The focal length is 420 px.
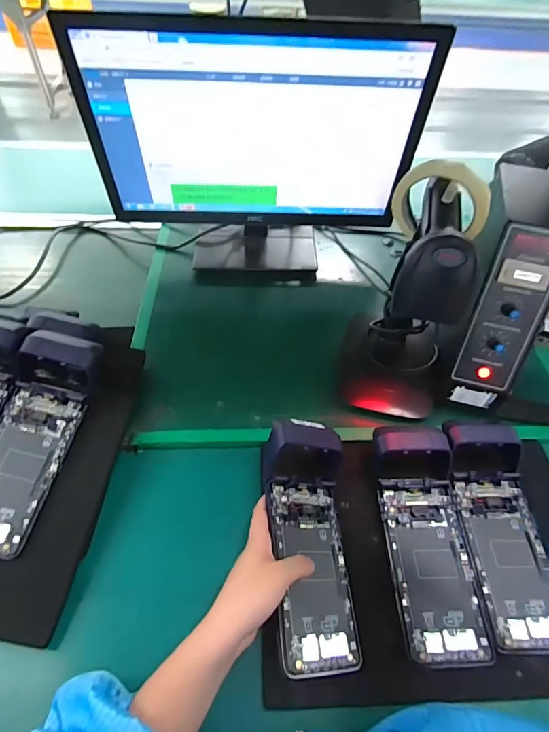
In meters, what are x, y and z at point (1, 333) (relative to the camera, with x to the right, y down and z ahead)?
(-0.301, -0.035, 0.459)

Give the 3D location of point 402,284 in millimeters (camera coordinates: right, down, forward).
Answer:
(118, -76, 386)

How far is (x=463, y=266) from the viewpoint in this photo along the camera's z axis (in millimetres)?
361

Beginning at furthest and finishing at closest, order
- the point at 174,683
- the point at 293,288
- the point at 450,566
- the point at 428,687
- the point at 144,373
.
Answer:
the point at 293,288 > the point at 144,373 > the point at 450,566 > the point at 428,687 > the point at 174,683

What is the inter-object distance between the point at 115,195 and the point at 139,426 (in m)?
0.369

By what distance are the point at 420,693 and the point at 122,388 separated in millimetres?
443

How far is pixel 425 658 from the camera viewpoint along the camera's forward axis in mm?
367

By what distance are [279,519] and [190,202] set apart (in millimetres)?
488

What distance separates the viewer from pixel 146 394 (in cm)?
52.9

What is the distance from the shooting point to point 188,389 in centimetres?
54.3

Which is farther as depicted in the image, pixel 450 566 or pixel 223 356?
pixel 223 356

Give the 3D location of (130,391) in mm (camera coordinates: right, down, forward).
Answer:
(-181, 32, 527)

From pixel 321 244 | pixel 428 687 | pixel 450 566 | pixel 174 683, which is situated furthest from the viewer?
pixel 321 244

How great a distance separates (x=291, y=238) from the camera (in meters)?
0.778

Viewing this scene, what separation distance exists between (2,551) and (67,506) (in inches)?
2.52

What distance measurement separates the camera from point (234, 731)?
34.5cm

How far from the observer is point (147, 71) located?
503 millimetres

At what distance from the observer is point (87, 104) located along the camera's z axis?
1.716 ft

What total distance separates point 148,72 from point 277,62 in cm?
15.9

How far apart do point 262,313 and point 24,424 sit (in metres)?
0.380

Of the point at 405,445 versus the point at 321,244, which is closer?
the point at 405,445

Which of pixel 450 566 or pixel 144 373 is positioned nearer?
pixel 450 566

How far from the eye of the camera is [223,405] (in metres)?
0.534
